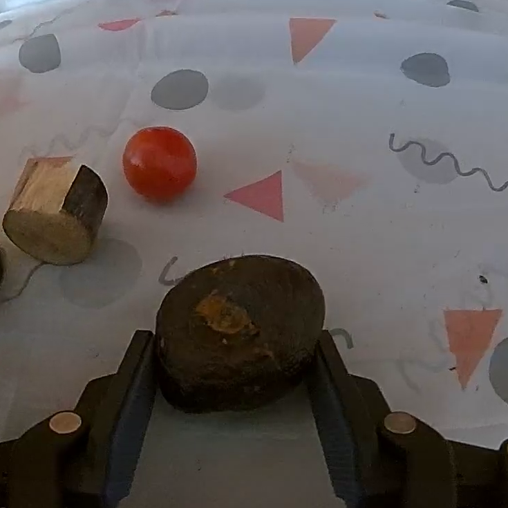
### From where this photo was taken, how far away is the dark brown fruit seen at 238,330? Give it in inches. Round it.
4 in.

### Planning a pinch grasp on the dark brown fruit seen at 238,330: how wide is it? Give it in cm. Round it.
4 cm.

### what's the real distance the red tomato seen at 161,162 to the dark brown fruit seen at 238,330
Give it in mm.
79 mm.

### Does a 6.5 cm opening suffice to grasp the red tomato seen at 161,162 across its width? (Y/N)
Y.

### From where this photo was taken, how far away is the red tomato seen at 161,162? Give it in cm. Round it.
16 cm.

